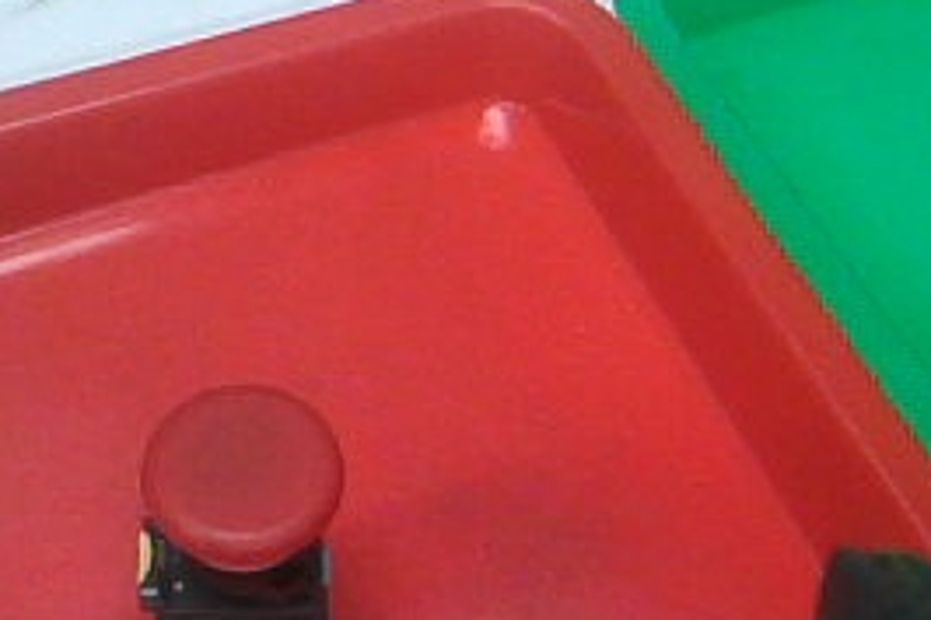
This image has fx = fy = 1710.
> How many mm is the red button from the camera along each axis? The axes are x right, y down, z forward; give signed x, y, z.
(-33, 37, 323)
